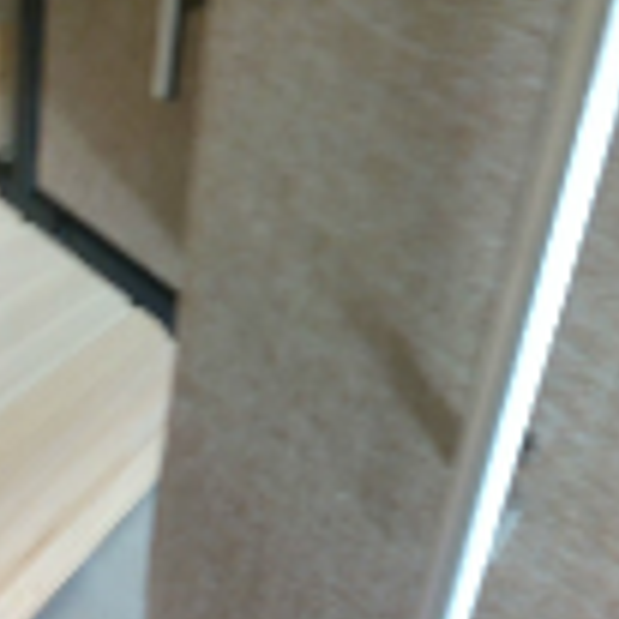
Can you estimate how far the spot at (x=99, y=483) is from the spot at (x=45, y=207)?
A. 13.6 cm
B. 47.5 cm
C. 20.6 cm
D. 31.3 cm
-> D
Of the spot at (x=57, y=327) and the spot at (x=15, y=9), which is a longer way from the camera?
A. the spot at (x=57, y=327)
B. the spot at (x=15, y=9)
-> A
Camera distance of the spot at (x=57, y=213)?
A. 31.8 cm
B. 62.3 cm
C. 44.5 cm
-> C
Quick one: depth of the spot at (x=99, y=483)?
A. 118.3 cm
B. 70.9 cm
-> B
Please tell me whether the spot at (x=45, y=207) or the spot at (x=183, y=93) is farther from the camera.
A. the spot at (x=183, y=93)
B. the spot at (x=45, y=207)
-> B
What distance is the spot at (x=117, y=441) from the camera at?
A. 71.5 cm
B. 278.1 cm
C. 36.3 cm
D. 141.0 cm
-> A
